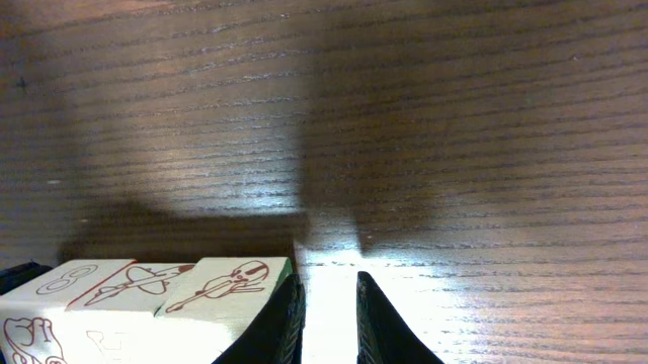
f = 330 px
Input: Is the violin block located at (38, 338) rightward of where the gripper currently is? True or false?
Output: False.
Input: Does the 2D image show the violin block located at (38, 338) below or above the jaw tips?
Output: Below.
